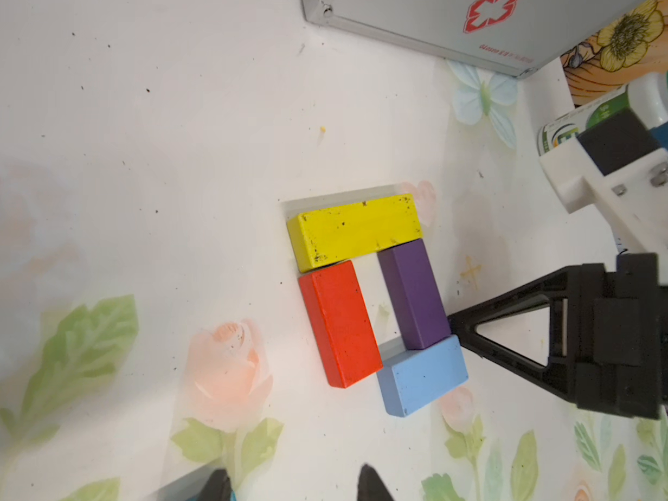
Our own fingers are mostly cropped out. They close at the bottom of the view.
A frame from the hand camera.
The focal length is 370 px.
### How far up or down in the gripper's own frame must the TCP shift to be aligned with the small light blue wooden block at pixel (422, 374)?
down by 2.2 in

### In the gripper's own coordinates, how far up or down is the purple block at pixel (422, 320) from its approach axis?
down by 1.2 in

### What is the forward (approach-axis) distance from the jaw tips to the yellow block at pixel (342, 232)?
about 5.3 in

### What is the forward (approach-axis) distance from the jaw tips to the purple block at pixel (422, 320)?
about 5.1 in

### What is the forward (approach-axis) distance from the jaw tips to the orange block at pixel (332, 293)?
about 4.4 in

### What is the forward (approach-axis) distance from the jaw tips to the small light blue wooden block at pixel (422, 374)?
about 4.3 in

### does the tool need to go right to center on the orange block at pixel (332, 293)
yes

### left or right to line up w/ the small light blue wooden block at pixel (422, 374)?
right

